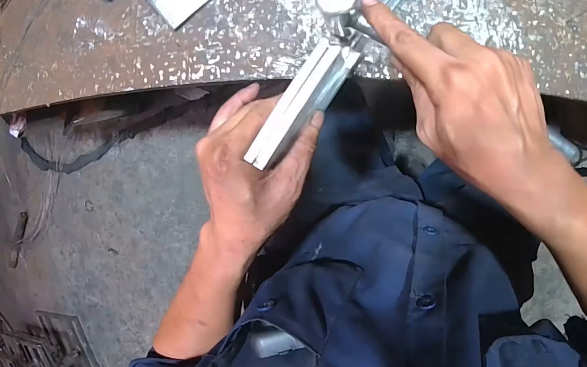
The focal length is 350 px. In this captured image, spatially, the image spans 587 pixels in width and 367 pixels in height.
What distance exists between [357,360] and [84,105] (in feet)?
2.530

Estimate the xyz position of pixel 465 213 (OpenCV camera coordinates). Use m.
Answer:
(0.241, 0.043, 0.453)

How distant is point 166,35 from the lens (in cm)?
34.9

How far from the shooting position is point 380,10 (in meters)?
0.209

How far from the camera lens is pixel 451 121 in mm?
188

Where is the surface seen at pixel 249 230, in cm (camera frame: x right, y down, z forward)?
(-3.5, 3.6, 27.2)

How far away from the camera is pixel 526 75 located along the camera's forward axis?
18.4 centimetres

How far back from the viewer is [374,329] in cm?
24.2

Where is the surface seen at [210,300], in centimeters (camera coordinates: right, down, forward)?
(-8.0, 10.7, 30.8)

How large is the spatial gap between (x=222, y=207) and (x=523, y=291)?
487 mm

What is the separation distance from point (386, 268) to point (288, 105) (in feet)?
0.544

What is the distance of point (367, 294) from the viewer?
0.283m

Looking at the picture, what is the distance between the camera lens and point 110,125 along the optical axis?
3.734 ft

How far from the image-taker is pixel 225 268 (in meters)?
0.291

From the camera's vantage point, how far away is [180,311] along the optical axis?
33.2 cm

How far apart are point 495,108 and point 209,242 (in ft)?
0.803

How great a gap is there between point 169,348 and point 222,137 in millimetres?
243

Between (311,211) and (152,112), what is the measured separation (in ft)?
2.643
